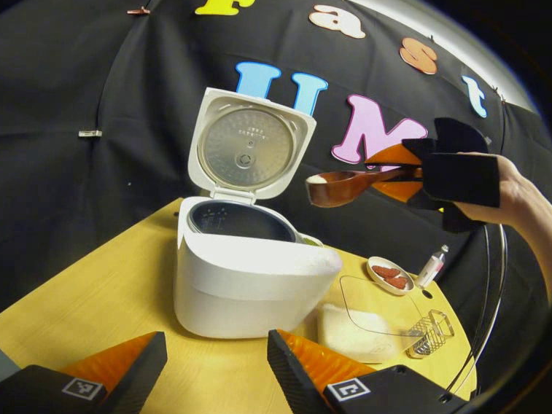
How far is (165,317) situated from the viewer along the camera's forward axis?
307mm

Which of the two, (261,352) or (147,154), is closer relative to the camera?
(261,352)

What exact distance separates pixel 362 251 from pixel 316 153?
0.47 metres

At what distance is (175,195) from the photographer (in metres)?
0.85

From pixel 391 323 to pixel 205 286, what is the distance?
1.721 feet

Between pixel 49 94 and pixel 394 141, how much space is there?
121.0 centimetres

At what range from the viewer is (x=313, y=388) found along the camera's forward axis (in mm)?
72

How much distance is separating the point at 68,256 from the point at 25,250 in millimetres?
232

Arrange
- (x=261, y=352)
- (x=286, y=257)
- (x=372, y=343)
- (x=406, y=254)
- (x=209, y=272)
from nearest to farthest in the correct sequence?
(x=209, y=272) → (x=286, y=257) → (x=261, y=352) → (x=372, y=343) → (x=406, y=254)

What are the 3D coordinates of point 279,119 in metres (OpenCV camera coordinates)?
(0.017, -0.202, 0.451)

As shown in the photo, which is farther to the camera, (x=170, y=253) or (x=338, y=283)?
(x=338, y=283)

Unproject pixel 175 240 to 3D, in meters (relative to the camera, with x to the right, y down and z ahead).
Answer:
(-0.254, 0.095, 0.547)

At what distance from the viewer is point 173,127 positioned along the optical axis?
768 millimetres

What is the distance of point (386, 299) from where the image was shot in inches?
23.69

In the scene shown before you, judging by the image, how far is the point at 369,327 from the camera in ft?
1.39

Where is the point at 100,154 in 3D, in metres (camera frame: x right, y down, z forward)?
(-0.664, -0.261, 0.705)

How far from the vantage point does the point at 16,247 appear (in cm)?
38.3

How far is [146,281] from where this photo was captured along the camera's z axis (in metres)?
0.37

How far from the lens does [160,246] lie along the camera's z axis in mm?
494

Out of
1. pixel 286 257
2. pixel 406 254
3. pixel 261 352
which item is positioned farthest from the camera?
pixel 406 254

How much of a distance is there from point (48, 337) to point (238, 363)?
0.30 metres

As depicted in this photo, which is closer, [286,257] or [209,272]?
[209,272]

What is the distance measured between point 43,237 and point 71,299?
0.56 meters
